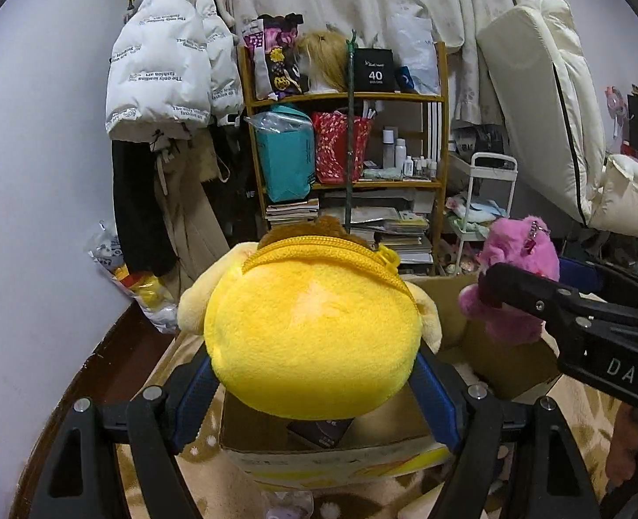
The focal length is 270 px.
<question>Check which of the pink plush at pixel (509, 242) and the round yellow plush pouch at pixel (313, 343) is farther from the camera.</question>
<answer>The pink plush is further away.</answer>
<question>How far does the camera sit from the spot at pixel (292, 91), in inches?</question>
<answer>That's 31.2 inches.</answer>
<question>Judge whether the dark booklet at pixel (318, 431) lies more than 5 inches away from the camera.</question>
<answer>yes</answer>
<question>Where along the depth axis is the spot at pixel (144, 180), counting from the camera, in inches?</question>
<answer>It's roughly 26.9 inches from the lens.</answer>
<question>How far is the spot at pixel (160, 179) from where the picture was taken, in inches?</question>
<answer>Estimated at 28.5 inches.</answer>
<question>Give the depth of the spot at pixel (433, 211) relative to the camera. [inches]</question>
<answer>The spot at pixel (433, 211) sits about 39.8 inches away.</answer>
